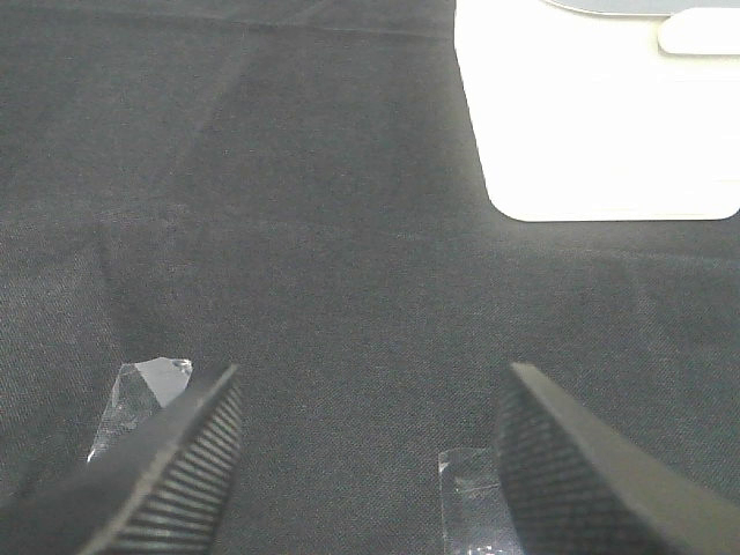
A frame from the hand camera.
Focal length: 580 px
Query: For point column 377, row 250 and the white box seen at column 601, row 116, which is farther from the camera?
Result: point column 377, row 250
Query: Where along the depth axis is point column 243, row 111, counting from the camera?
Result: 584 mm
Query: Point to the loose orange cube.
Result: not in this picture
